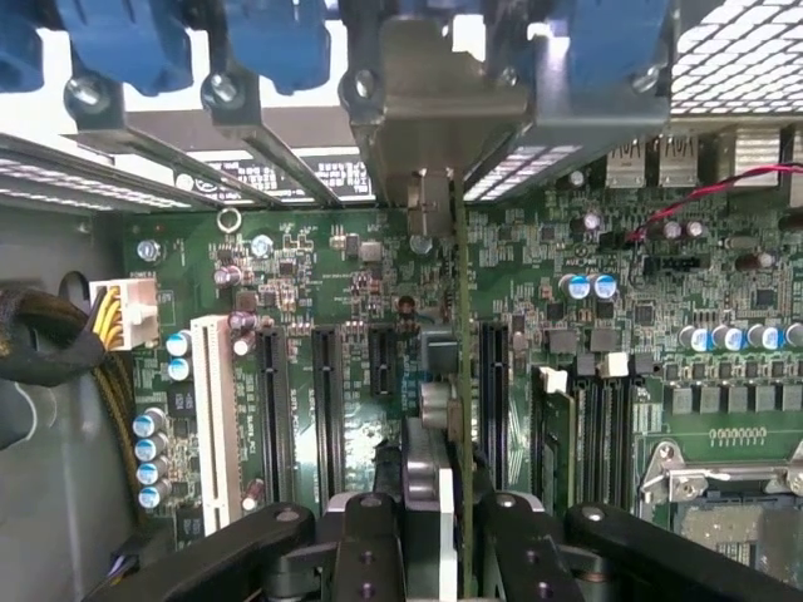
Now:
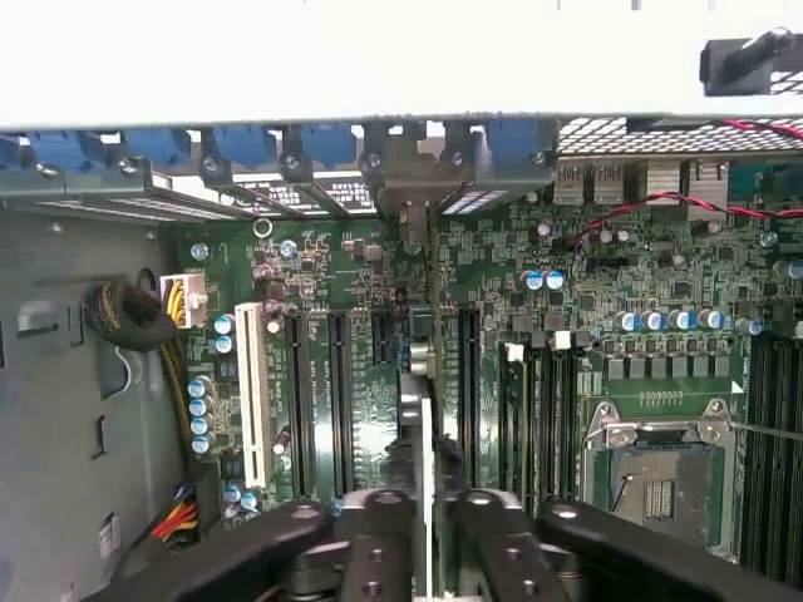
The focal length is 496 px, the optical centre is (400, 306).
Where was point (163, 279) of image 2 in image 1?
[94, 285]
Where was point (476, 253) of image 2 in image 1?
[502, 253]
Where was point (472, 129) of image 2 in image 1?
[531, 32]
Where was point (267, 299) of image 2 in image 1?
[235, 311]
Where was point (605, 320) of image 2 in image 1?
[667, 337]
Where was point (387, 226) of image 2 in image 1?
[388, 217]
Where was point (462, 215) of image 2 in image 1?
[485, 202]
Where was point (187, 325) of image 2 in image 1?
[126, 346]
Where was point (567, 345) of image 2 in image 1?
[624, 371]
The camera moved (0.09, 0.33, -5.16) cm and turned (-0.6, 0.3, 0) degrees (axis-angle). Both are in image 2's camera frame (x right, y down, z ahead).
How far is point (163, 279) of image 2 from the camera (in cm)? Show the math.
Same point in image 1: (94, 285)
Lens distortion: small
Corrected for the turn = (94, 285) rotated by (0.6, -0.3, 0) degrees = (90, 280)
Shift in x = 90 − 163 = -73 px
Pixels from centre = 90 − 400 = -310 px
Depth = (focal length × move right − pixels from centre × move ahead) / shift = (496 × 0.09 − (-310) × (-5.16)) / (-73) = (44.64 − 1599.6) / (-73) = -1554.96 / (-73) = 21.3 cm
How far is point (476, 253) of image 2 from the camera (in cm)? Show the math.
Same point in image 1: (502, 253)
Lens distortion: small
Corrected for the turn = (502, 253) rotated by (0.6, -0.3, 0) degrees = (499, 248)
Shift in x = 499 − 476 = 23 px
Pixels from centre = 499 − 400 = 99 px
Depth = (focal length × move right − pixels from centre × move ahead) / shift = (496 × 0.09 − 99 × (-5.16)) / 23 = (44.64 − (-510.84)) / 23 = 555.48 / 23 = 24.2 cm
